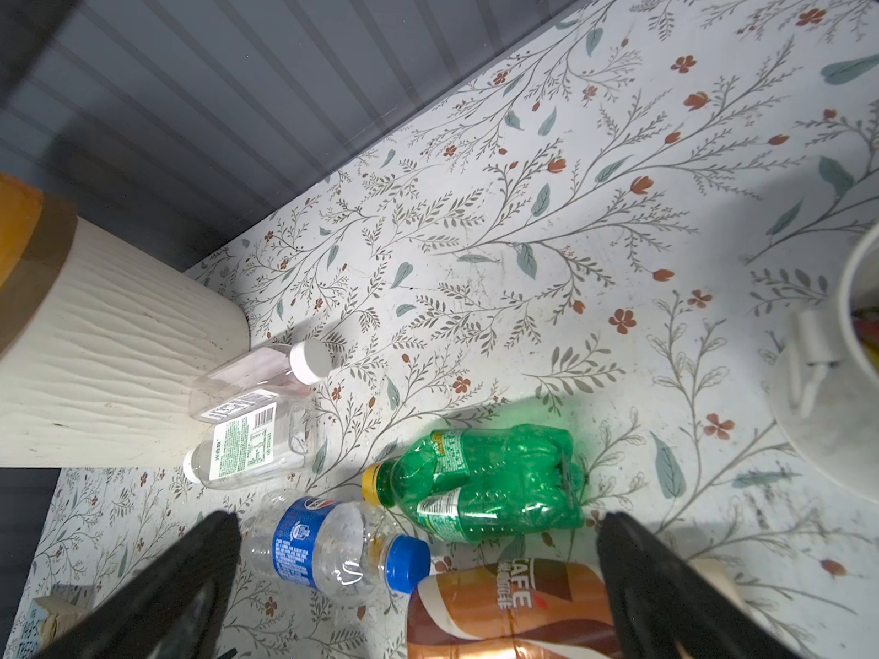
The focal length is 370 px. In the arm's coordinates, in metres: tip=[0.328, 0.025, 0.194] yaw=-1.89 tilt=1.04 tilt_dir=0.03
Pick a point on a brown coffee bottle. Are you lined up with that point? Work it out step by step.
Brown coffee bottle: at (506, 605)
Where the gripper would land if it went straight down: (554, 532)
Offset right in the picture: about -0.026 m
Offset up in the picture: about -0.031 m
Picture right, in the arm's axes = (cos(yaw), sin(yaw)) = (cos(-1.89), sin(-1.89)) = (-0.314, -0.949)
Picture up, in the arm's axes = (-sin(yaw), cos(yaw)) = (0.949, -0.314)
Move = offset right * picture right + offset up * picture up = -0.026 * (-0.314, -0.949) + (-0.031) * (0.949, -0.314) = (-0.021, 0.034) m
Target = tip + move = (0.328, 0.025) + (-0.021, 0.034) = (0.307, 0.059) m
Length of the move = sqrt((-0.021)^2 + 0.034^2) = 0.040 m
Lined up (within 0.02 m)? 0.040 >= 0.02, so no
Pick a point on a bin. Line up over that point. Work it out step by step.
Bin: at (98, 364)
Where the gripper would land if it went straight down: (554, 532)
Offset right in the picture: about -0.358 m
Offset up in the picture: about 0.123 m
Picture right, in the arm's axes = (cos(yaw), sin(yaw)) = (cos(-1.89), sin(-1.89)) = (-0.314, -0.949)
Picture up, in the arm's axes = (-sin(yaw), cos(yaw)) = (0.949, -0.314)
Move = offset right * picture right + offset up * picture up = -0.358 * (-0.314, -0.949) + 0.123 * (0.949, -0.314) = (0.229, 0.301) m
Target = tip + move = (0.328, 0.025) + (0.229, 0.301) = (0.557, 0.326) m
Length of the move = sqrt(0.229^2 + 0.301^2) = 0.378 m
Lined up before moving (within 0.02 m)? 0.378 >= 0.02, so no
